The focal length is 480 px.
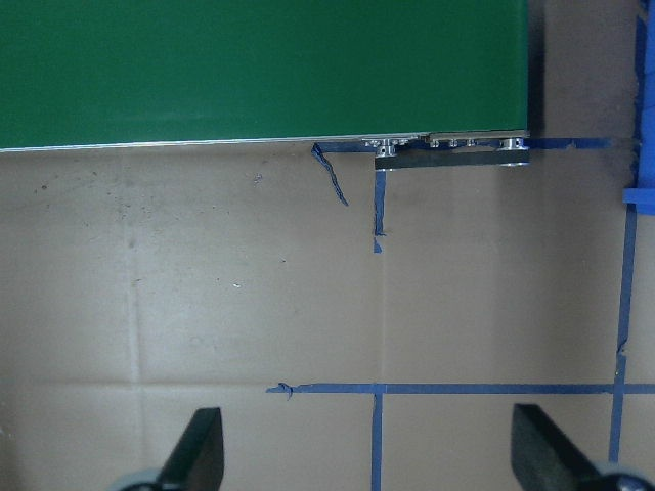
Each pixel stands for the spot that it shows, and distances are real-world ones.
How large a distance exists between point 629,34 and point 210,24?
1.225 ft

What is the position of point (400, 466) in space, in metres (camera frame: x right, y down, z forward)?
(0.073, 0.228, 0.489)

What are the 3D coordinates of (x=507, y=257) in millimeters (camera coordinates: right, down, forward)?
(171, 11, 460)

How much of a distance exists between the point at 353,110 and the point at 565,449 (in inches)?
12.23

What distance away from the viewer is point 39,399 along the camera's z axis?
0.496 meters

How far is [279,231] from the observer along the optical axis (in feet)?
1.526

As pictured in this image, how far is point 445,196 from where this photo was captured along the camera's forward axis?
1.493ft

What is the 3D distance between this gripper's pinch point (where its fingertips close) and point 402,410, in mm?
346

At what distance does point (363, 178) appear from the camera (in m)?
0.456

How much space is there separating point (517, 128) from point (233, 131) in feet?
0.741

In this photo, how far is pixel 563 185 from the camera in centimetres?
45.0

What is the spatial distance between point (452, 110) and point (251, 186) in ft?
0.652

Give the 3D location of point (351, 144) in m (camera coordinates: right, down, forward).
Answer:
(0.021, -0.096, 0.452)

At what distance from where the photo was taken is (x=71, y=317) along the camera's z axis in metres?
0.483

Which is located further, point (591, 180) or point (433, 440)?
point (433, 440)

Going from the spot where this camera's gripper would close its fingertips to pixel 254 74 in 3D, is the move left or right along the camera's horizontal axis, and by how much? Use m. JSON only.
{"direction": "left", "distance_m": 0.072}

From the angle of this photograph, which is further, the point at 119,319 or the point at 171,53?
the point at 119,319

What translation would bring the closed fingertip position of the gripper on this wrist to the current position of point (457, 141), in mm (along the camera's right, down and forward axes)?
(92, -142, 226)

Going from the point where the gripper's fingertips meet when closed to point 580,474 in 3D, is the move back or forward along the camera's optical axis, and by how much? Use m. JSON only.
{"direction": "back", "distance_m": 0.050}

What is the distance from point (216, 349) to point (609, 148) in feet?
1.397

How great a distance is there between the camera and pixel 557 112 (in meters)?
0.442

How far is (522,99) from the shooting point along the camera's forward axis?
0.375 meters

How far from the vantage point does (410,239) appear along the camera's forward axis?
0.461 meters

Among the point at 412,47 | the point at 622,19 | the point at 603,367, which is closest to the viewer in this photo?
the point at 412,47

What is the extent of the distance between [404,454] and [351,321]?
150 mm

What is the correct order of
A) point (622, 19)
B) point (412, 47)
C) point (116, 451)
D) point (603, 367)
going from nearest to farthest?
1. point (412, 47)
2. point (622, 19)
3. point (603, 367)
4. point (116, 451)

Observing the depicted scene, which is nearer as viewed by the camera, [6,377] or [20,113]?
[20,113]
